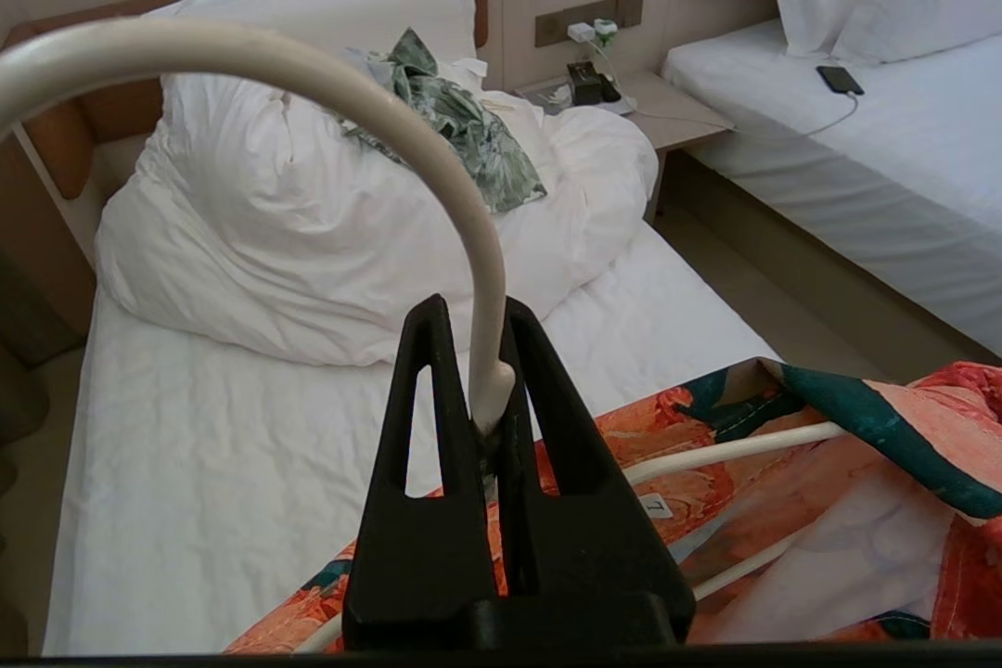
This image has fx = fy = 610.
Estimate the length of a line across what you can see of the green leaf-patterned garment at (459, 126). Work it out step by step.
Real size: about 36.1 cm
Opposite edges: (391, 52), (528, 200)
Apparent size = sqrt((528 - 391)^2 + (200 - 52)^2) = 202 px
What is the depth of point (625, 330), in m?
1.058
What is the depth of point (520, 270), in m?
1.039
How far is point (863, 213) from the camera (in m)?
1.431
